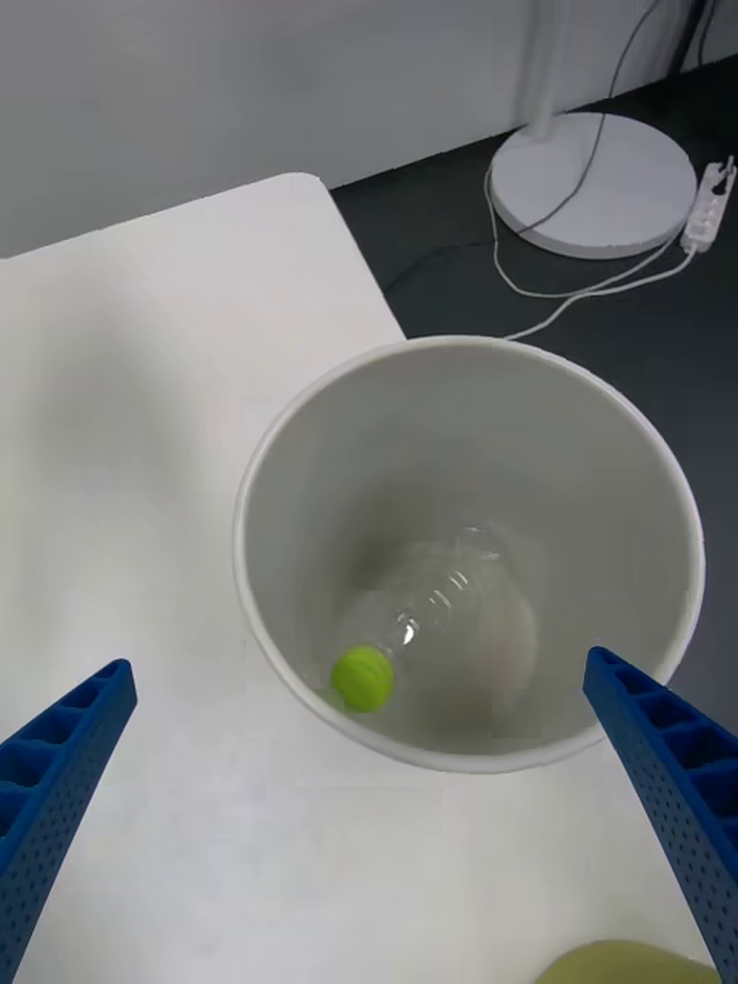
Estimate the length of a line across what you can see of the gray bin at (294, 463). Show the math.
Actual size ≈ 20.4 cm
Opposite edges: (300, 698), (634, 407)
Apparent size = √((634 − 300)² + (698 − 407)²) = 443 px
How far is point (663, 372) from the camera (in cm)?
144.5
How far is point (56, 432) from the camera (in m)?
0.58
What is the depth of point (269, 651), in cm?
24.8
